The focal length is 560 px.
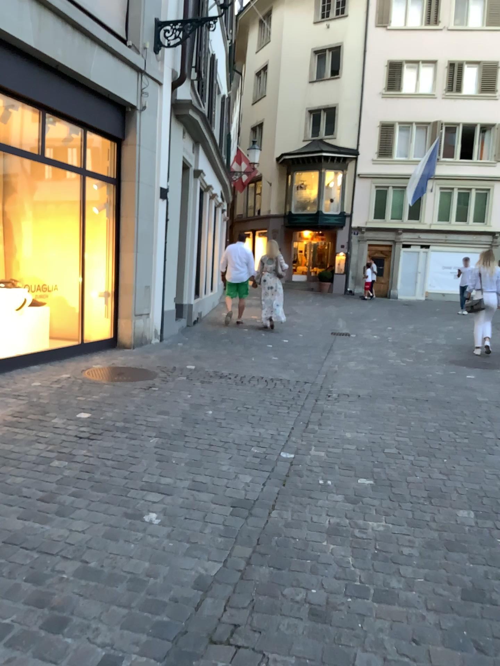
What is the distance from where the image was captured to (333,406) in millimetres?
4973

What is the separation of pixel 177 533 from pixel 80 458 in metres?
1.08

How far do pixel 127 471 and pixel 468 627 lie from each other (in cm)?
197

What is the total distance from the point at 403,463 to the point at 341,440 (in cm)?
57

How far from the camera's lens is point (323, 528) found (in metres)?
2.69

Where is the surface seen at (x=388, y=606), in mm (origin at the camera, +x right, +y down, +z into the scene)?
(523, 1057, 2092)

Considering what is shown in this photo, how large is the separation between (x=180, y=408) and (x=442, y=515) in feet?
7.81

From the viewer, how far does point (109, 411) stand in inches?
173

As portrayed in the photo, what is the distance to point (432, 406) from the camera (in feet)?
16.3

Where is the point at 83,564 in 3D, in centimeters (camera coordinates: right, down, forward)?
(-68, 98, 228)

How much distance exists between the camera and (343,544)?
2.55 meters

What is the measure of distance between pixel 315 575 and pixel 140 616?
724 millimetres

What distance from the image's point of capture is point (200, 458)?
11.6 feet

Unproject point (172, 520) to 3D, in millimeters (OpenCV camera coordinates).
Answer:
(-375, 947, 2701)

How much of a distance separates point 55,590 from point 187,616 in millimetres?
519

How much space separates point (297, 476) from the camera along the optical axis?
3346 millimetres

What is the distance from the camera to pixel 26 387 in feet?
16.0

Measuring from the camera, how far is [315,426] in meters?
4.37
